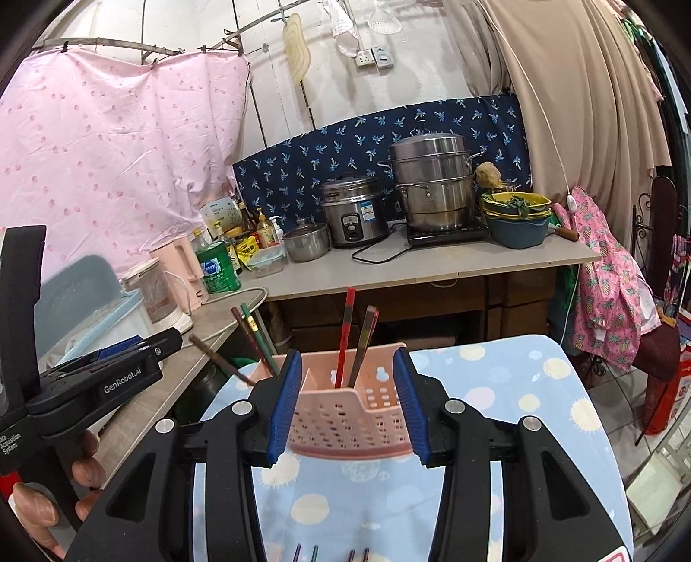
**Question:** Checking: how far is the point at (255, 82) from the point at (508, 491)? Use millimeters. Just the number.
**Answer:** 1654

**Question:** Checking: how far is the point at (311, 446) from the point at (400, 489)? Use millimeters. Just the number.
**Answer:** 135

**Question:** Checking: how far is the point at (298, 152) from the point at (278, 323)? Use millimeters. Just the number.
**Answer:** 796

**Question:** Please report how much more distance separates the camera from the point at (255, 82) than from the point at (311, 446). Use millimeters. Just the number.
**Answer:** 741

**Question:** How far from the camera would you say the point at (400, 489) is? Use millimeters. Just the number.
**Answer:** 255

